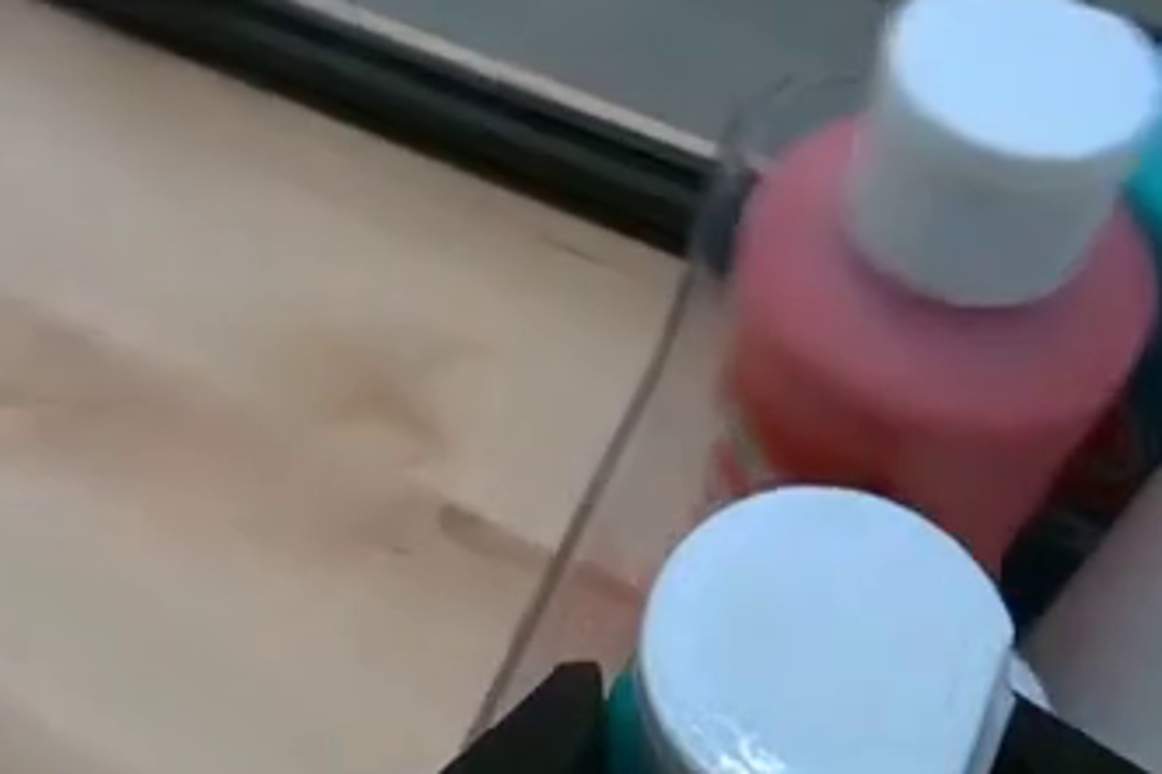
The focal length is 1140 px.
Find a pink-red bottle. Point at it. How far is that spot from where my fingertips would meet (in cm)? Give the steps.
Where the fingertips would meet: at (778, 718), depth ≈ 10.9 cm
Pink-red bottle: at (939, 288), depth ≈ 12.2 cm
Forward = object depth - fingertip depth = 12.2 - 10.9 = 1.3 cm
Right of the fingertips ≈ 1.9 cm
Down from the fingertips ≈ -4.4 cm
Distance = sqrt(forward^2 + right^2 + down^2) = sqrt(1.3^2 + 1.9^2 + (-4.4)^2) = 5.0 cm
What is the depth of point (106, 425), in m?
0.28
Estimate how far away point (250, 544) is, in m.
0.27
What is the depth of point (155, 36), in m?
0.34
